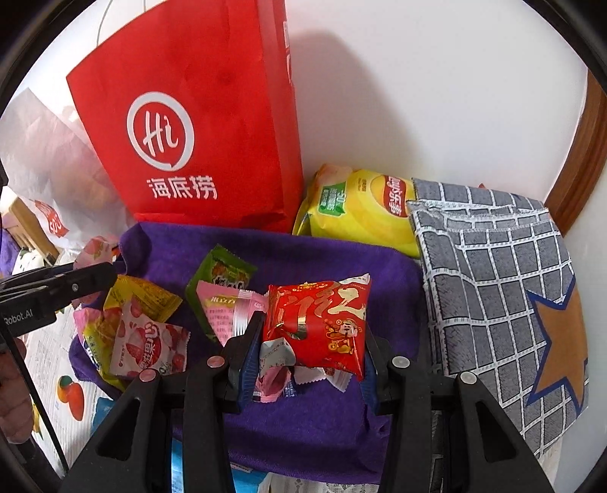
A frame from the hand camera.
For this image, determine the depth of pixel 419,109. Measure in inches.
It's roughly 8.5 in from the lens.

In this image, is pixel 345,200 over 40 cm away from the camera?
no

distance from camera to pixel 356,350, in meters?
That's 0.083 m.

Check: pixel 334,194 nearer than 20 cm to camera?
no

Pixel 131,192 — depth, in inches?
The depth is 8.6 in.

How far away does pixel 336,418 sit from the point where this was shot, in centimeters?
15.3 cm from the camera.

